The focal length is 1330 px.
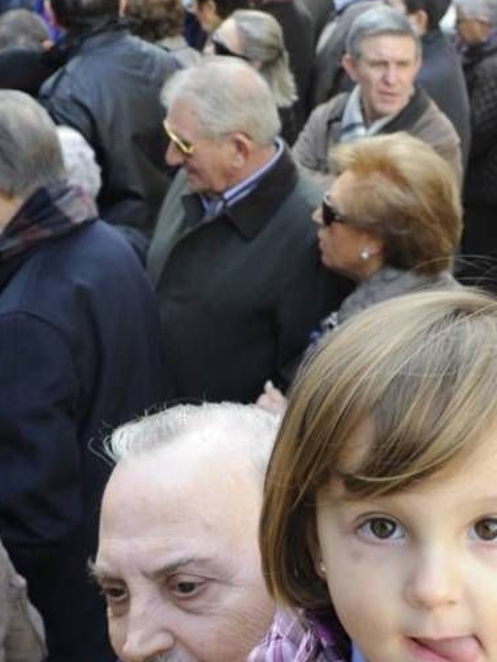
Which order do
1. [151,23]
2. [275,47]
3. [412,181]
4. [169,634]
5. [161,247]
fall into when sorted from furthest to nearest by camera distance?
[151,23]
[275,47]
[161,247]
[412,181]
[169,634]

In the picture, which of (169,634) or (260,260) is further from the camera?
(260,260)

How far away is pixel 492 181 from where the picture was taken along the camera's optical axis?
18.7 feet

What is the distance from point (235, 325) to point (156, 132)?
5.46 feet

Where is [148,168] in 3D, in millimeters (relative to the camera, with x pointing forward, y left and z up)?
(4943, 364, 586)

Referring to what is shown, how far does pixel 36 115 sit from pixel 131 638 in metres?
1.95

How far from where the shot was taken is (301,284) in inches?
135

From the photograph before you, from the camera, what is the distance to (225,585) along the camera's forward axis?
147cm

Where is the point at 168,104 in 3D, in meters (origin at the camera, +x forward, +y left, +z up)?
(3.70, 0.22, 0.61)

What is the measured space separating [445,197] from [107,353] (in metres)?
0.86

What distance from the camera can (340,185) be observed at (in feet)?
10.4

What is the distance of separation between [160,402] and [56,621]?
585 mm

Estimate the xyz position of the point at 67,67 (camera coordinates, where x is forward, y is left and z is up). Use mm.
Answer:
(5051, 668, 965)

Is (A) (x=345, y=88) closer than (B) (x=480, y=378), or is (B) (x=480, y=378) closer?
(B) (x=480, y=378)

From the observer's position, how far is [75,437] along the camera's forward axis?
300 cm

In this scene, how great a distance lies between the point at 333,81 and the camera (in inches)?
233

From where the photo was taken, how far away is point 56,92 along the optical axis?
4945 millimetres

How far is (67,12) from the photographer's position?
517 centimetres

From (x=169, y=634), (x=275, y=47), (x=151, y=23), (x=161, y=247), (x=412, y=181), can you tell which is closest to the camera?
(x=169, y=634)

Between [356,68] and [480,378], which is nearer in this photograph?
[480,378]

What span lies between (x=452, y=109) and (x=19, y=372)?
2.75 metres

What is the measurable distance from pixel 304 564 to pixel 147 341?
6.67ft

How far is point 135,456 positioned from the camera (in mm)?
1557
